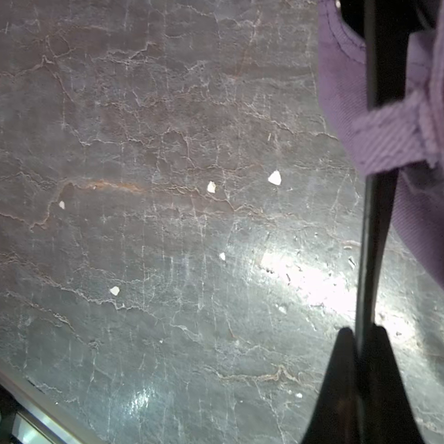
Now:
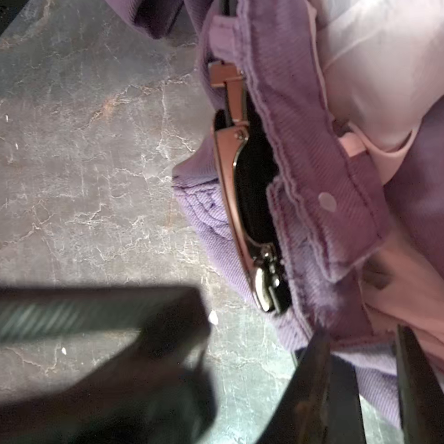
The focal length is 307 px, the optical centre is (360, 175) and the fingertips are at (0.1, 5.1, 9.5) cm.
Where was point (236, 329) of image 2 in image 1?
[302, 192]
